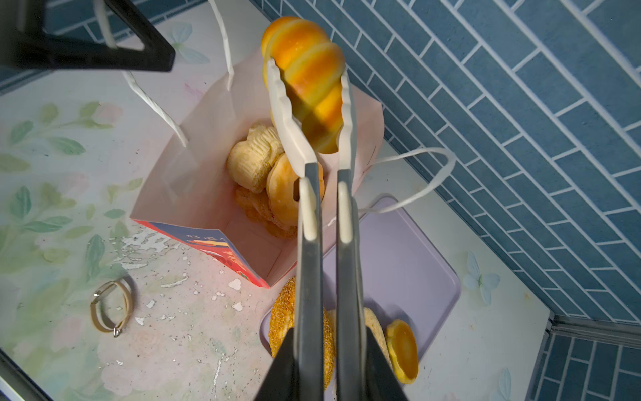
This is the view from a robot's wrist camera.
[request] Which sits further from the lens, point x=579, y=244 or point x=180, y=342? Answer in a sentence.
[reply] When point x=180, y=342 and point x=579, y=244 are compared by camera distance, the farther is point x=579, y=244.
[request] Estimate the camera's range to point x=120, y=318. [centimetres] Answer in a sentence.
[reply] Point x=120, y=318 lies at roughly 34.6 cm from the camera.
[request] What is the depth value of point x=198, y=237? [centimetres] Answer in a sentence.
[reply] Judging by eye, point x=198, y=237 is 18.9 cm from the camera.
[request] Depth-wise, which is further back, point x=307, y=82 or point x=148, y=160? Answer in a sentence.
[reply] Of point x=307, y=82 and point x=148, y=160, the one with the larger depth is point x=148, y=160.
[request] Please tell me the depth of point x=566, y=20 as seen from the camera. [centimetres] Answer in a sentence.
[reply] Looking through the camera, point x=566, y=20 is about 28.4 cm away.
